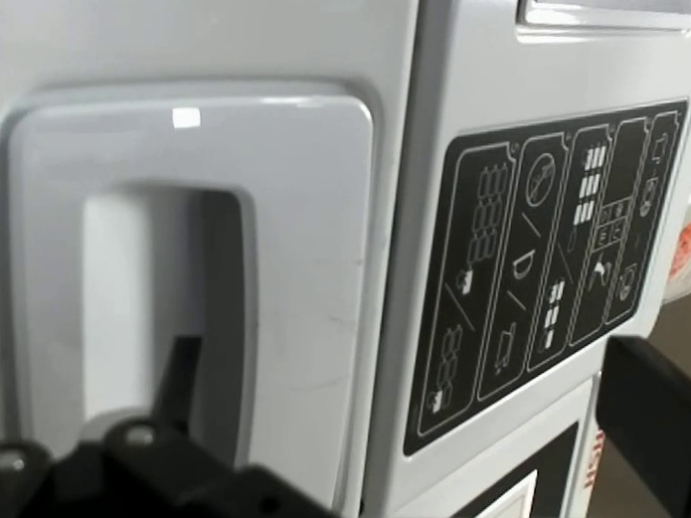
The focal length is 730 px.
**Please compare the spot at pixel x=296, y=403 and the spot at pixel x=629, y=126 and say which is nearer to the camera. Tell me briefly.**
Looks like the spot at pixel x=296, y=403.

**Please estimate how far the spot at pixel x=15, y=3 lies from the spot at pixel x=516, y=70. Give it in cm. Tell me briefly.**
They're about 15.0 centimetres apart.

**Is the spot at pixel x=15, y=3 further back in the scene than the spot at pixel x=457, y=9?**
No.

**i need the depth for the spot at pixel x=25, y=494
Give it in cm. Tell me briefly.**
I'd estimate 9.4 centimetres.

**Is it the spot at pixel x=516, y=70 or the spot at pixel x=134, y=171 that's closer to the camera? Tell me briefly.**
The spot at pixel x=134, y=171 is closest.

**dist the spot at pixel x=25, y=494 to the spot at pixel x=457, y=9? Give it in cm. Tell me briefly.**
Just about 16.0 centimetres.

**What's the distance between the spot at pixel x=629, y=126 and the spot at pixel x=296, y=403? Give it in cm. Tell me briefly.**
It comes to 19.1 centimetres.

